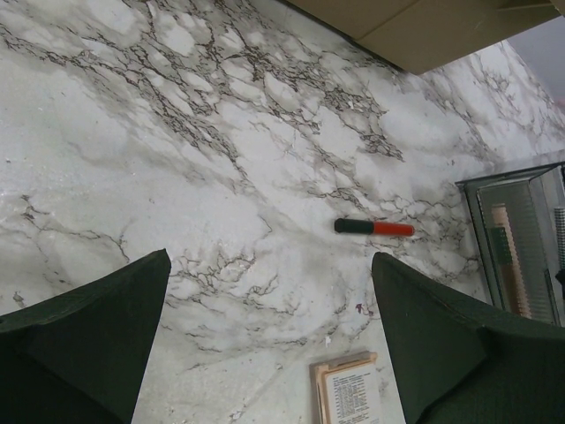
<question>Please tell me the depth of the surface at (77, 47) as seen from the camera. I need it in inches. Reply in plain English.</question>
<answer>Approximately 8.2 inches.</answer>
<question>farther from camera: the surface at (279, 201) than the surface at (49, 43)? True or false?</question>
<answer>True</answer>
<question>ok so the surface at (415, 78) and the surface at (506, 42), which one is further away from the camera in this shot
Reply in plain English.</question>
<answer>the surface at (506, 42)</answer>
<question>Depth check: which is nearer the camera, the surface at (222, 326) or the surface at (313, 155)? Reply in plain English.</question>
<answer>The surface at (222, 326) is nearer.</answer>
<question>The surface at (49, 43) is how far from the surface at (313, 155)? I need it in inches. Reply in plain English.</question>
<answer>roughly 7.9 inches</answer>
<question>What's the straight distance from the surface at (506, 42) over to the surface at (415, 78)? I need it in inches. Reply in plain English.</question>
<answer>That's roughly 12.3 inches.</answer>
